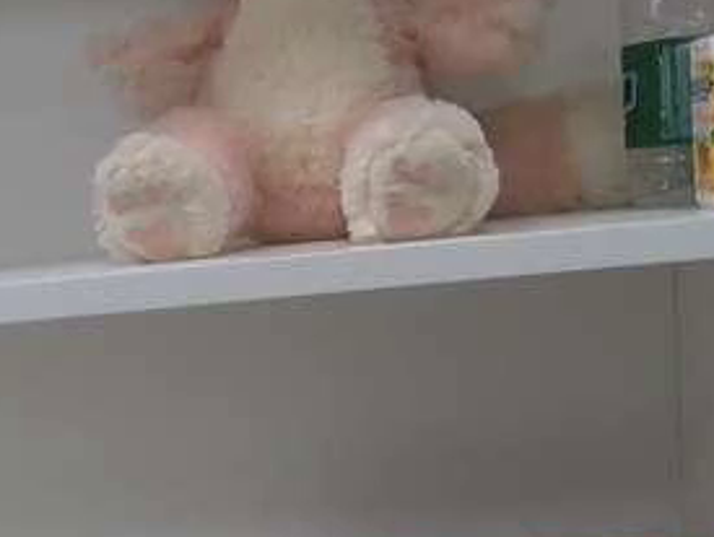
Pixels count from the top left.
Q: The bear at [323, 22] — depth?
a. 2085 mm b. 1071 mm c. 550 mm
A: c. 550 mm
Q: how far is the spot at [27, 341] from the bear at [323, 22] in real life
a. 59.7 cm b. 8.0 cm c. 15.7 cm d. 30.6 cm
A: d. 30.6 cm
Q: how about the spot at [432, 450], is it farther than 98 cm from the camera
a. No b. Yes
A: a. No
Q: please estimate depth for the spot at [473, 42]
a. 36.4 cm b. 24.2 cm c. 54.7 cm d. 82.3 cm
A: c. 54.7 cm
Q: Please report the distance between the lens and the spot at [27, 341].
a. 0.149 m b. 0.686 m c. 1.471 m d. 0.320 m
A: b. 0.686 m
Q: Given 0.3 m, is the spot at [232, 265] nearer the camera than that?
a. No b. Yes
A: a. No
